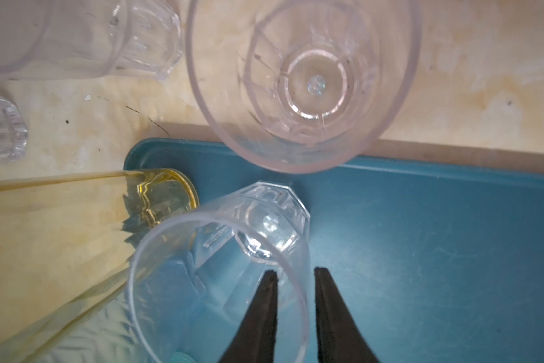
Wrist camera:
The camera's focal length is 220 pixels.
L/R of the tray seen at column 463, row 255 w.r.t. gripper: right
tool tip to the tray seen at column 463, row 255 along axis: 5.4 centimetres
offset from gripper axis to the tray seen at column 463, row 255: 12.3 centimetres to the right, 4.0 centimetres down
